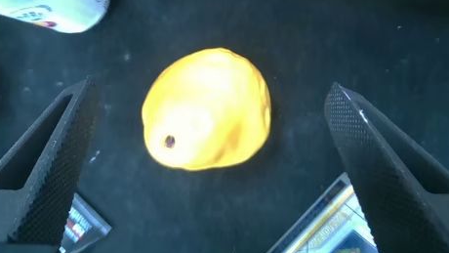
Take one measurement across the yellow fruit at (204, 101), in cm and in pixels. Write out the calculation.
Actual span ≈ 5.9 cm
Opposite edges: (198, 52), (213, 167)
Apparent span = √((213 − 198)² + (167 − 52)²) = 116 px
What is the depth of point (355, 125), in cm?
10.4
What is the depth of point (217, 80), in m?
0.149
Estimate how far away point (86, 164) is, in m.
0.218
